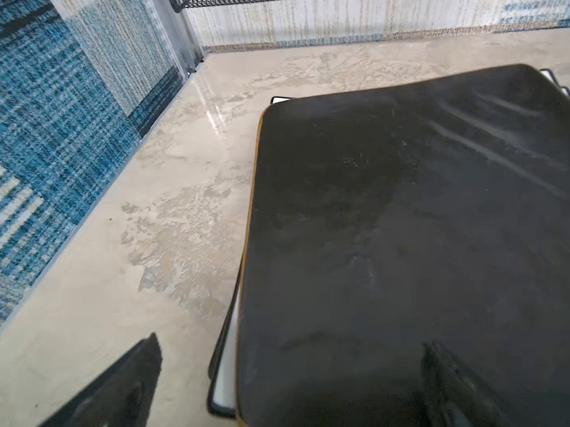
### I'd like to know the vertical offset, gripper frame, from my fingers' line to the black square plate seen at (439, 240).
16 mm up

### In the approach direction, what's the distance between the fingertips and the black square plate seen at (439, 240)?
~44 mm

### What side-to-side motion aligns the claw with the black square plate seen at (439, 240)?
73 mm to the right

